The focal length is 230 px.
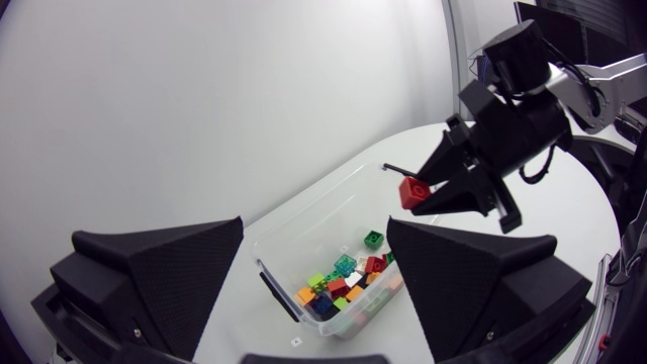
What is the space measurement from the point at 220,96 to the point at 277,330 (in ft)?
1.727

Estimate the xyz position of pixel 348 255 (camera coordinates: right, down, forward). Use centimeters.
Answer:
(7.0, 18.5, 44.0)

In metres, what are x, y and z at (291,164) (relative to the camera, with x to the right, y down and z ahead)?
(-0.067, -0.002, 0.681)

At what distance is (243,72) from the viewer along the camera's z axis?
0.516 m

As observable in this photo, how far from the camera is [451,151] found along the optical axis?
0.211 meters

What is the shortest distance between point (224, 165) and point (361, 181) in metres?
0.348

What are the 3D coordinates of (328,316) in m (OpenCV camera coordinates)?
(0.024, 0.258, 0.327)

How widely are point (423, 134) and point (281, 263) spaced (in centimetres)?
71.8

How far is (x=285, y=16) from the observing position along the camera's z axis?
0.524 m

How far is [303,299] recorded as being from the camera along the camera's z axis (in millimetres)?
369

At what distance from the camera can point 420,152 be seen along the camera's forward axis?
725 millimetres

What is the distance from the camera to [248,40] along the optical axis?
0.494 metres

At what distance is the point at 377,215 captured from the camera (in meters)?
0.474

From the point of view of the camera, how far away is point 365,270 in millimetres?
391

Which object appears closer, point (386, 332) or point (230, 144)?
point (386, 332)

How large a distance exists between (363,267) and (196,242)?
1.327ft

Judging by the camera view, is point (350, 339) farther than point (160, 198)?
No

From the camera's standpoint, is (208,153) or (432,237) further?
(208,153)

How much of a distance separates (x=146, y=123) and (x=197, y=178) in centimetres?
19.1

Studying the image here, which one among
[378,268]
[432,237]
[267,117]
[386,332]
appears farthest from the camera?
[267,117]

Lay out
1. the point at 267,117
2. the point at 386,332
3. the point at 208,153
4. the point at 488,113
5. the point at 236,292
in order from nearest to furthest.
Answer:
the point at 488,113
the point at 386,332
the point at 236,292
the point at 208,153
the point at 267,117

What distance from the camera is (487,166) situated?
17.0cm

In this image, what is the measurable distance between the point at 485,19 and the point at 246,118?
7.056ft
